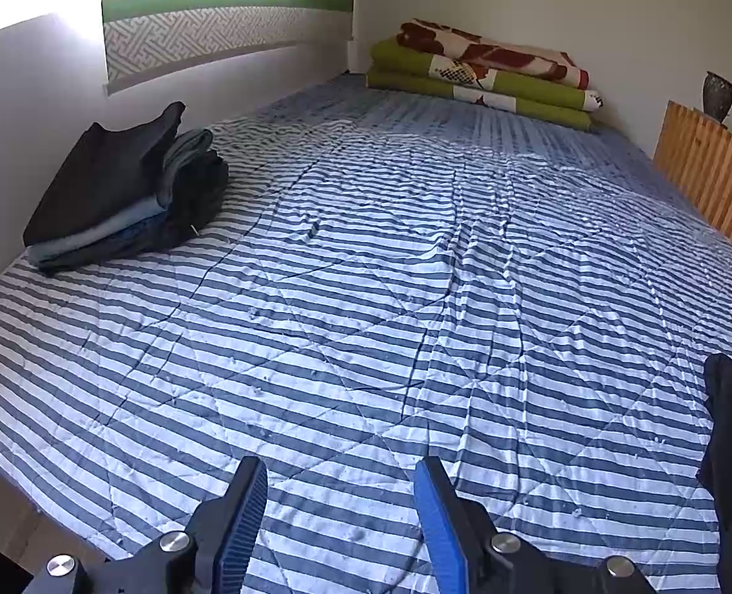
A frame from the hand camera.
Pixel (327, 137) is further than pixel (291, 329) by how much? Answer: 474 millimetres.
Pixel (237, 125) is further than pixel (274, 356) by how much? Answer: 601 millimetres.
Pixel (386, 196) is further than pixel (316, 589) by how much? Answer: 413 millimetres.
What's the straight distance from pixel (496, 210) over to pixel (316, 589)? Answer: 559 millimetres.
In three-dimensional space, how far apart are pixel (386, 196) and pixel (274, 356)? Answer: 352 millimetres.
